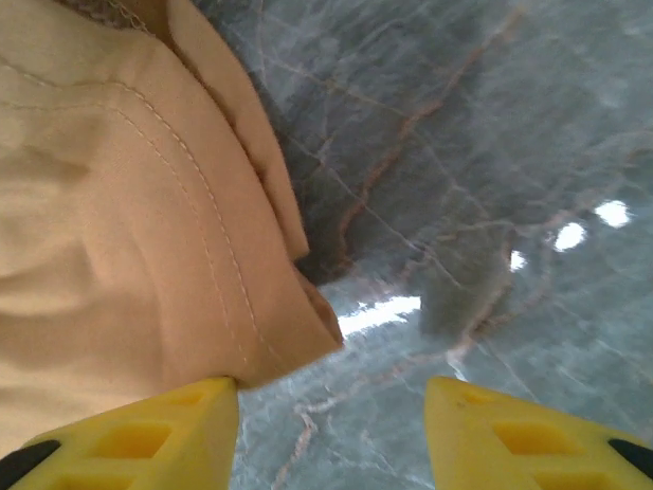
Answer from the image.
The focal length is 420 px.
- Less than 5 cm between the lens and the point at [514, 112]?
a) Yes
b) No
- b
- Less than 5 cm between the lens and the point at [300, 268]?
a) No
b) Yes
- a
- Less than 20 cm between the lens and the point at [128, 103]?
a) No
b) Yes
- b
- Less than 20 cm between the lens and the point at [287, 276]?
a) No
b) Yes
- b
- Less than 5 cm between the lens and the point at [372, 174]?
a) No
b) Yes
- a
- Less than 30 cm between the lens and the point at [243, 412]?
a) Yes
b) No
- a
